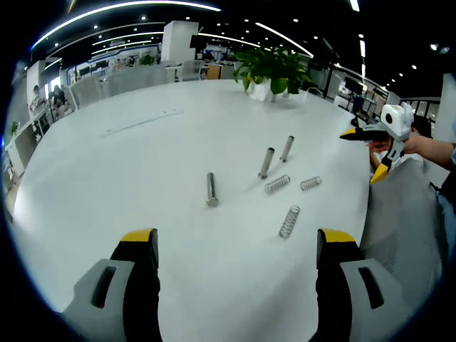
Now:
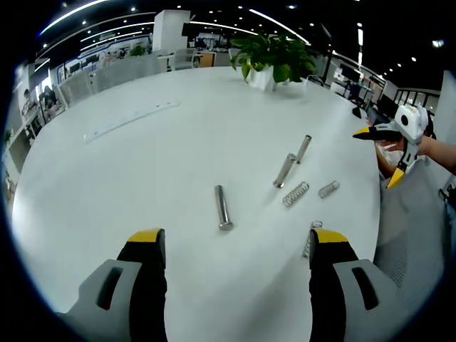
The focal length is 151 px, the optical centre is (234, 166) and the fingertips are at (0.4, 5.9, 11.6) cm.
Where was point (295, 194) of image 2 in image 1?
[276, 184]
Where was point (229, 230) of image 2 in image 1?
[215, 206]
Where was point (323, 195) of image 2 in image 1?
[304, 187]
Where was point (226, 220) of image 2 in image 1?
[213, 197]
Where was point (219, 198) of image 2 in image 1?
[210, 182]
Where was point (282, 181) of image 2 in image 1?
[266, 173]
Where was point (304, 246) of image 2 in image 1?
[281, 226]
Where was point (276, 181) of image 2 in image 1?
[260, 173]
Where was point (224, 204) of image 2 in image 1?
[213, 186]
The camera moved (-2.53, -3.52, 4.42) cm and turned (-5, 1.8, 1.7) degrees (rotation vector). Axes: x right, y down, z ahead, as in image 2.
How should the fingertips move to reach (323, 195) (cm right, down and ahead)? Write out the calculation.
Match in image 1: (304, 187)
Lens distortion: too large to triangulate
Depth ≈ 20.9 cm
Right of the camera ≈ 14.3 cm
Down from the camera ≈ 4.7 cm
Offset = (right, down, depth) - fingertips = (14.3, 4.7, 20.9) - (0.4, 5.9, 11.6) = (13.9, -1.2, 9.3) cm
Between the fingers? no
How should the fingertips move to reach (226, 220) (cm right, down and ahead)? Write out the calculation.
Match in image 1: (213, 197)
Lens distortion: small
With the camera's turn undone = (213, 197) rotated by (5, -1.8, -1.7) degrees = (209, 184)
Parallax in y = 184 - 220 = -36 px
Pixels from centre = 184 - 166 = 18 px
Depth = (focal length · move down - pixels from centre · move ahead) / parallax = (151 · (-3.52) - 18 · 4.42) / (-36) = (-531.52 - 79.56) / (-36) = -611.08 / (-36) = 17.0 cm
Right of the camera ≈ -0.9 cm
Down from the camera ≈ 6.4 cm
Offset = (right, down, depth) - fingertips = (-0.9, 6.4, 17.0) - (0.4, 5.9, 11.6) = (-1.3, 0.5, 5.4) cm
Between the fingers? no
